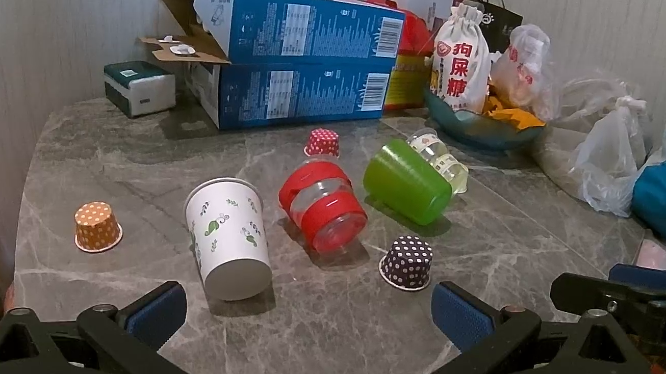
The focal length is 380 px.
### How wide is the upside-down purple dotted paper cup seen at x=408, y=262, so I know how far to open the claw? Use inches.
Roughly 1.8 in.

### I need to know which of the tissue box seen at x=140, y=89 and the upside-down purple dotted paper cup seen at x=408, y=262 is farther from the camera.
The tissue box.

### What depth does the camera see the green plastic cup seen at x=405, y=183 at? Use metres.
Roughly 0.392 m.

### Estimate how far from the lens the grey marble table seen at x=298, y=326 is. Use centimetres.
Roughly 27.7 cm.

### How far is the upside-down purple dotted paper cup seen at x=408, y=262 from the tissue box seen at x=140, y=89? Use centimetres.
Roughly 47.8 cm.

